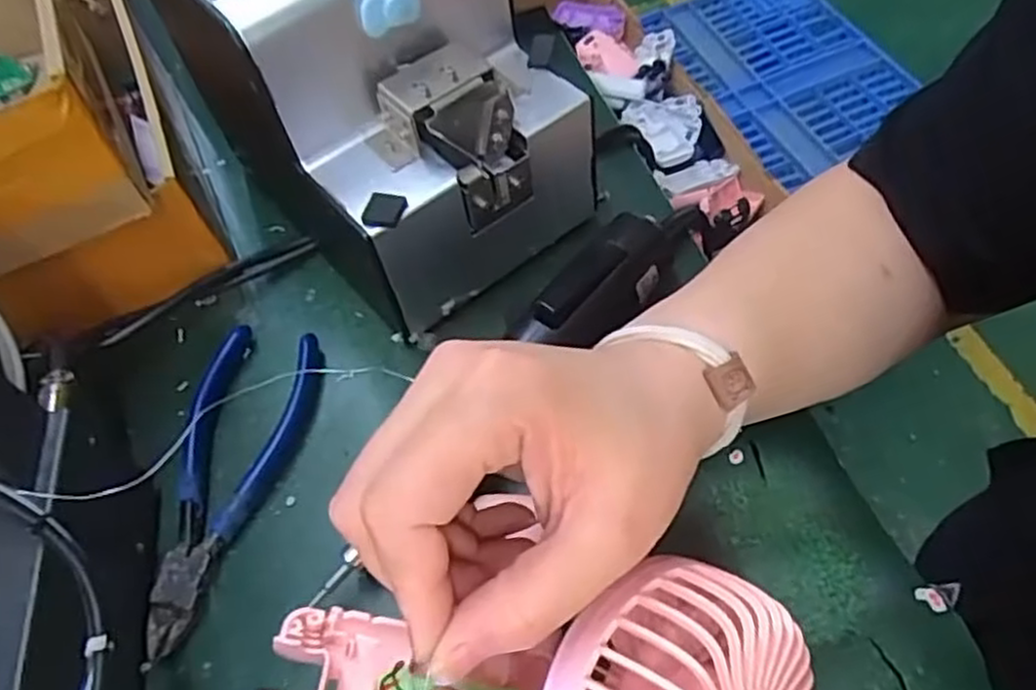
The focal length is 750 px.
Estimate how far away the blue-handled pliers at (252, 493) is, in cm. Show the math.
Opposite edges: (323, 356), (146, 646)
Actual size across the line of sight ≈ 15.2 cm
Size in pixels = sqrt((323 - 146)^2 + (646 - 356)^2) = 340 px
Depth = focal length * actual size / size in pixels = 750 * 15.2 / 340 = 33.5 cm
